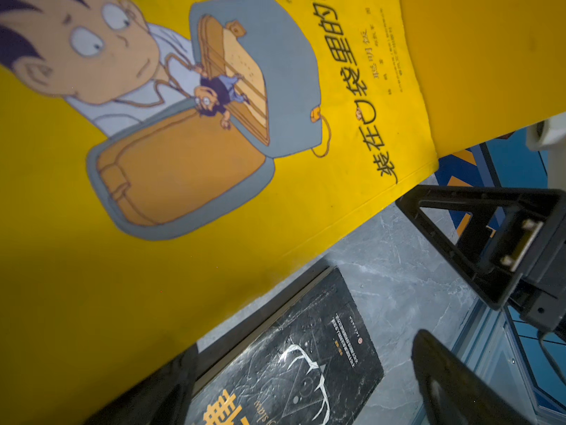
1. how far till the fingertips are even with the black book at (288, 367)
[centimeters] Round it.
8 centimeters
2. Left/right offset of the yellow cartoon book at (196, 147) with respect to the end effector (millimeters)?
38 millimeters to the left
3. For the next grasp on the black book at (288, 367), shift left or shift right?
left
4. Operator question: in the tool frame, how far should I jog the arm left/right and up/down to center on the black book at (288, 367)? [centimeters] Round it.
2 centimeters to the left, 15 centimeters down
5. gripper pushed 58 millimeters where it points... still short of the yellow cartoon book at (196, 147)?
nope
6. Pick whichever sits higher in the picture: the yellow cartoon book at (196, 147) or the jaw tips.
the yellow cartoon book at (196, 147)
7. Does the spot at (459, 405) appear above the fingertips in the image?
nope
